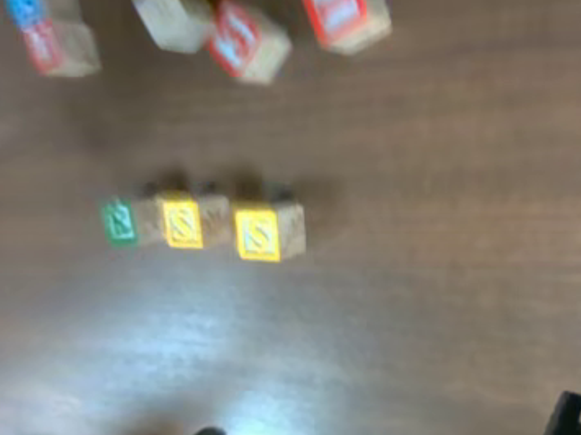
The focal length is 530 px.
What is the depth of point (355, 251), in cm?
32.8
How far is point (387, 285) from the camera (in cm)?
32.4
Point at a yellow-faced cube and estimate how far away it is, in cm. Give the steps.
Location: (270, 224)
Endpoints: (238, 235), (303, 229)
Apparent size = √((303 - 238)² + (235 - 229)²) = 65 px
Real size ≈ 4.0 cm
Distance from the camera = focal length · real size / apparent size = 530 · 4.0 / 65 = 32.6 cm
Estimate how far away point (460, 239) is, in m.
0.297
